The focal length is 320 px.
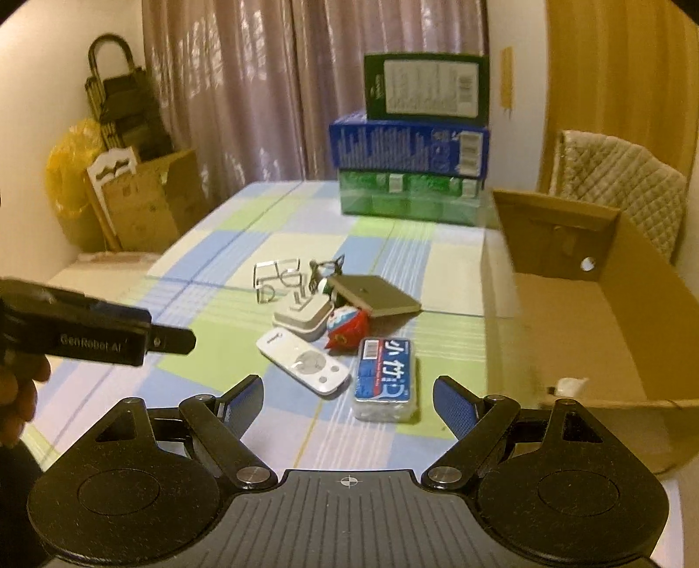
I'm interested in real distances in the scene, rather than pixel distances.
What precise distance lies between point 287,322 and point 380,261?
0.620ft

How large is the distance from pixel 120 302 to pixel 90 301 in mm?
340

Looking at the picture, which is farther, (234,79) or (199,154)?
(199,154)

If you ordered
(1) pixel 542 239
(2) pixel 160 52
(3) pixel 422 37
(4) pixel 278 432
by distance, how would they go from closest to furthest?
(4) pixel 278 432 < (1) pixel 542 239 < (3) pixel 422 37 < (2) pixel 160 52

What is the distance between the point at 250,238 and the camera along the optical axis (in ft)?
1.948

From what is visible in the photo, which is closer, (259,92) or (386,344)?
(386,344)

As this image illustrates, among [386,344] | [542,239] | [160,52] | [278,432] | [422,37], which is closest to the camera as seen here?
[278,432]

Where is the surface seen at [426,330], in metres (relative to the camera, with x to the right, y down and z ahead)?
(0.092, 0.033, 0.378)

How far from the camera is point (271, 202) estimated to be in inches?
28.60

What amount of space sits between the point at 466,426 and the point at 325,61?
1612mm

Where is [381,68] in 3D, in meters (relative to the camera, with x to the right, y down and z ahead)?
(0.054, -0.380, 0.433)

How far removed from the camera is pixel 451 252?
0.505 metres

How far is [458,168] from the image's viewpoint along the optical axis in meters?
0.505

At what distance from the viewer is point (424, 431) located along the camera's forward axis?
27.5 cm

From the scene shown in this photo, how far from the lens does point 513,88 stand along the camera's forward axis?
779 mm

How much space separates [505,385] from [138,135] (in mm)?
2122

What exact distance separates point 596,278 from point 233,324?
0.545m

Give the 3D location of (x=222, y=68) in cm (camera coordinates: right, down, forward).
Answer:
(-66.5, -123.9, 131.4)

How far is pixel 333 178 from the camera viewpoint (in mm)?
1596

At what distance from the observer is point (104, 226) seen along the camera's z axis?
1176mm

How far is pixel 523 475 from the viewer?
52 millimetres

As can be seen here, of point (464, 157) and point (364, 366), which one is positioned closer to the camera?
point (364, 366)

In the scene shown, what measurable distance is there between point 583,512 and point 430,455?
238 mm
